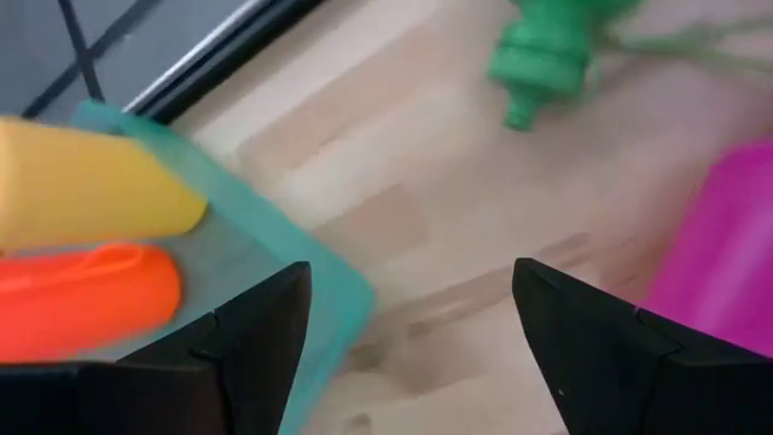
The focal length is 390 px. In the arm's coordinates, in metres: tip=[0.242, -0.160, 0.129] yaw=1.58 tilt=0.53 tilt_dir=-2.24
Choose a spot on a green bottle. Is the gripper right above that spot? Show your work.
Green bottle: at (544, 53)
Going straight down, the gripper lands at: (500, 241)
Error right in the image ≈ 0.026 m
Error up in the image ≈ 0.093 m
Image right, in the arm's axes = (cos(yaw), sin(yaw)) = (cos(1.58), sin(1.58)) = (-0.009, 1.000)
Image up, in the arm's axes = (-sin(yaw), cos(yaw)) = (-1.000, -0.009)
Move = error right × image right + error up × image up = 0.026 × (-0.009, 1.000) + 0.093 × (-1.000, -0.009) = (-0.093, 0.025) m
Goal = tip + move = (0.242, -0.160) + (-0.093, 0.025) = (0.149, -0.135) m
Length of the move = √((-0.093)² + 0.025²) = 0.096 m
Lined up (within 0.02 m)? 0.096 ≥ 0.02, so no
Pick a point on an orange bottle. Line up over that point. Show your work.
Orange bottle: at (85, 300)
Going straight down, the gripper lands at: (500, 241)
Error right in the image ≈ -0.251 m
Error up in the image ≈ -0.044 m
Image right, in the arm's axes = (cos(yaw), sin(yaw)) = (cos(1.58), sin(1.58)) = (-0.009, 1.000)
Image up, in the arm's axes = (-sin(yaw), cos(yaw)) = (-1.000, -0.009)
Move = error right × image right + error up × image up = -0.251 × (-0.009, 1.000) + (-0.044) × (-1.000, -0.009) = (0.046, -0.251) m
Goal = tip + move = (0.242, -0.160) + (0.046, -0.251) = (0.288, -0.411) m
Length of the move = √(0.046² + (-0.251)²) = 0.255 m
Lined up before moving (within 0.02 m)? 0.255 ≥ 0.02, so no
